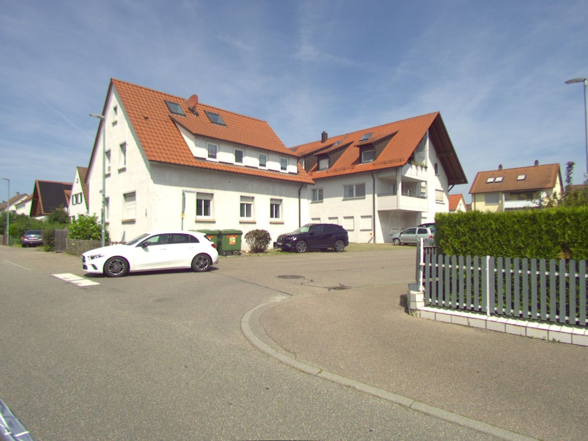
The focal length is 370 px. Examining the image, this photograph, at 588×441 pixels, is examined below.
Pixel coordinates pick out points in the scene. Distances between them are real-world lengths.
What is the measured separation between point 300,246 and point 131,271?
10528mm

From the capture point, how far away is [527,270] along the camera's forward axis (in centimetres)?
516

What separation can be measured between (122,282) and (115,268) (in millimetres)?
1286

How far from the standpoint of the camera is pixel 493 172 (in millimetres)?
57040

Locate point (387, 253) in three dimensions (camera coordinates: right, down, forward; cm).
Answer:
(569, 197, 2251)

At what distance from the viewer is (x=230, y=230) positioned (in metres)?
18.7

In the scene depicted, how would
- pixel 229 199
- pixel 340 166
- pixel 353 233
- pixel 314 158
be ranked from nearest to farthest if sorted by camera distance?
pixel 229 199
pixel 353 233
pixel 340 166
pixel 314 158

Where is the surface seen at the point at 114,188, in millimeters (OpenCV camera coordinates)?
(-9986, -1709, 20053)

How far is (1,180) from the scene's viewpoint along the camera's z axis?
33878 millimetres

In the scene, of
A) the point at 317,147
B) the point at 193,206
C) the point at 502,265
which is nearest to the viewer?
the point at 502,265

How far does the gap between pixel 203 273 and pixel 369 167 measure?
22357 millimetres

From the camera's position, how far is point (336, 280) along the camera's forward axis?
1111 centimetres

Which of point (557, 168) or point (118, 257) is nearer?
point (118, 257)

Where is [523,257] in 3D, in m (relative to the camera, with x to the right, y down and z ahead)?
(3.36, 0.52, 5.49)

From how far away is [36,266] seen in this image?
47.8 feet

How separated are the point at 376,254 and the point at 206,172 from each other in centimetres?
1082

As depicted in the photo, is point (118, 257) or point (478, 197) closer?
point (118, 257)

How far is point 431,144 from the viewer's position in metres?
36.8

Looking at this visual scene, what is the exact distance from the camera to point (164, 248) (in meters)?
12.0

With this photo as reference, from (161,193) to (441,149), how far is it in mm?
28973

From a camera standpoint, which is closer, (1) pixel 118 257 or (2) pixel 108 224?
(1) pixel 118 257

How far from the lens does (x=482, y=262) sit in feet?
18.5

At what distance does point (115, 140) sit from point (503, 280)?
20.2 metres
